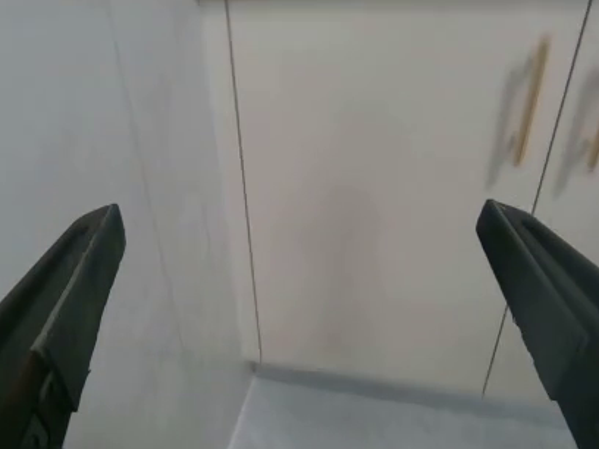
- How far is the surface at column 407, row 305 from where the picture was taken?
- Depth: 76.8cm.
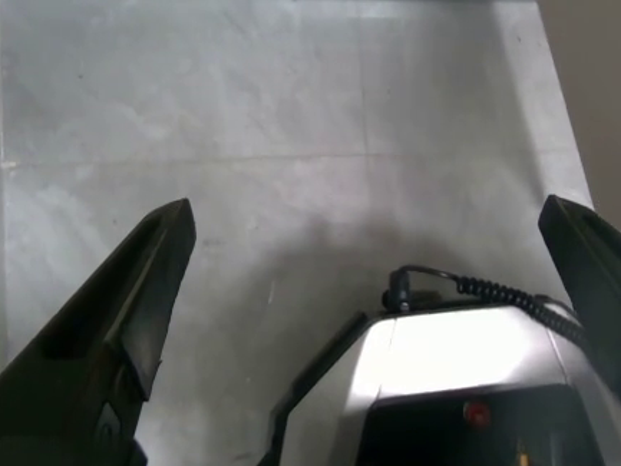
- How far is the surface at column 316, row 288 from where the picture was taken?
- Depth: 75.9cm.
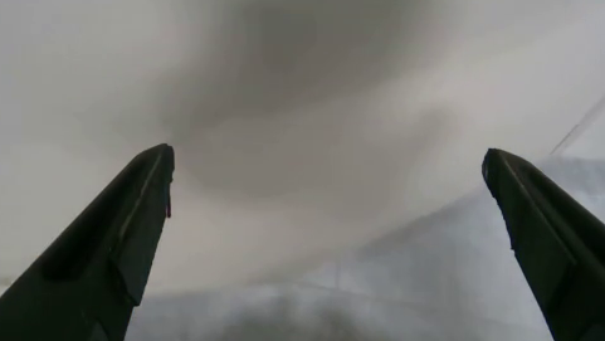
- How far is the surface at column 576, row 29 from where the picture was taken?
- Depth: 26.7cm.
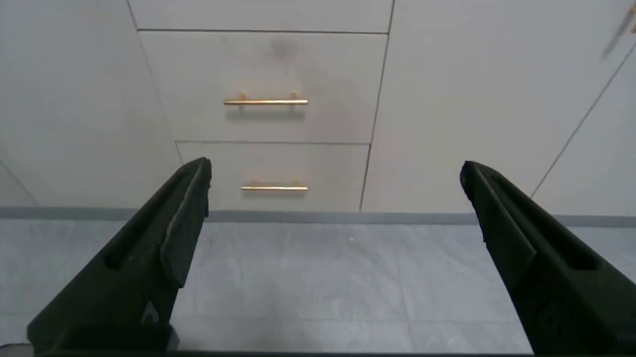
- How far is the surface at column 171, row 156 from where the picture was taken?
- Depth: 73.6cm.
